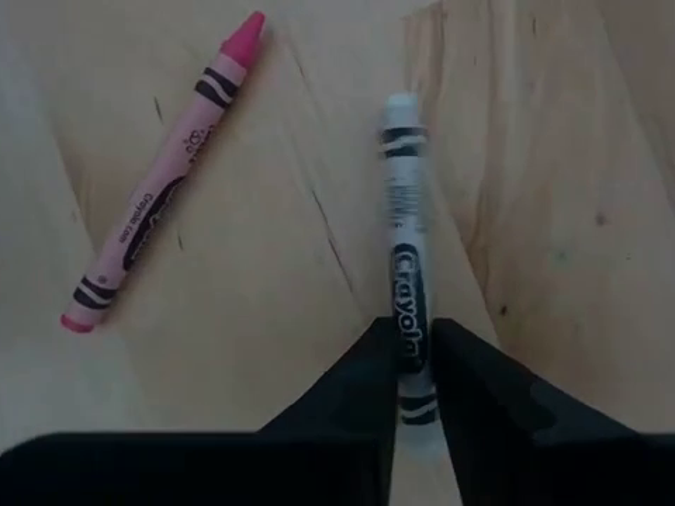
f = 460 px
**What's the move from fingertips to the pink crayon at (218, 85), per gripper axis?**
4cm left, 6cm up and 0cm back to get there.

